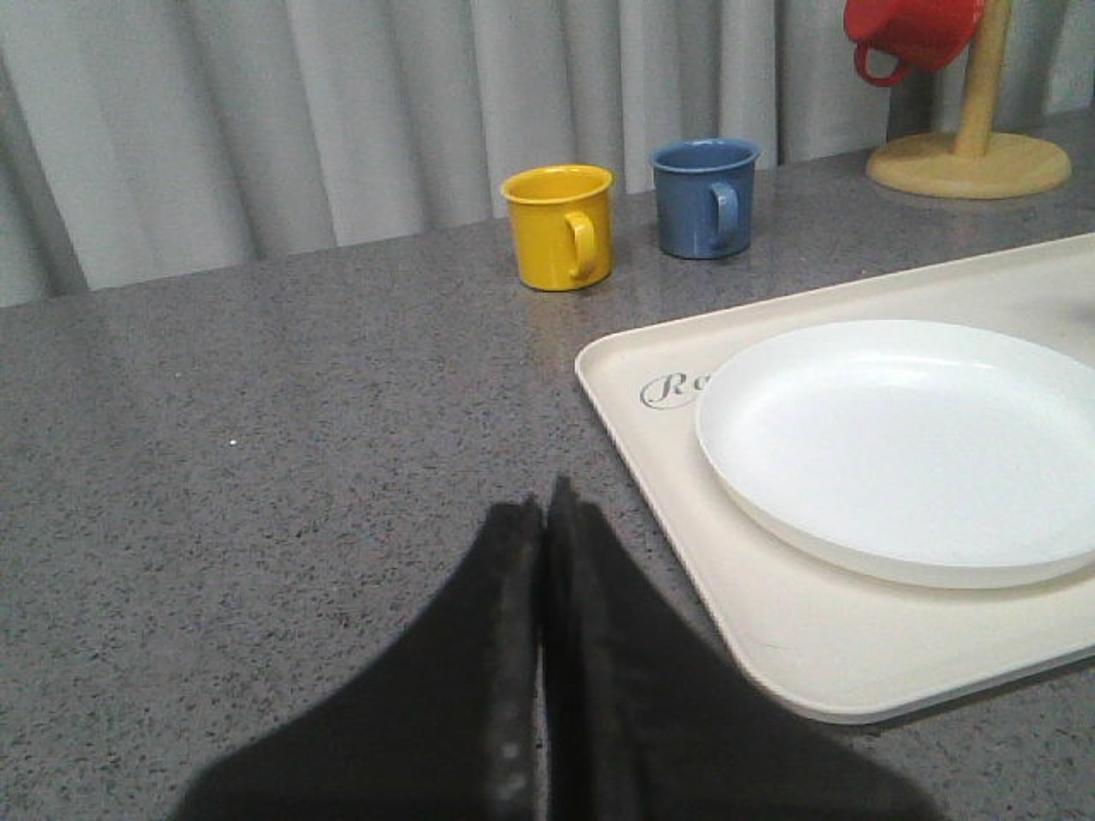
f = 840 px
**For my lab report, what is the width of the yellow mug at (560, 212)? Reply in plain English.**
Close to 68 millimetres.

**What's farther from the viewpoint: the white plate at (914, 452) or the yellow mug at (560, 212)? Reply in plain English.**
I'd go with the yellow mug.

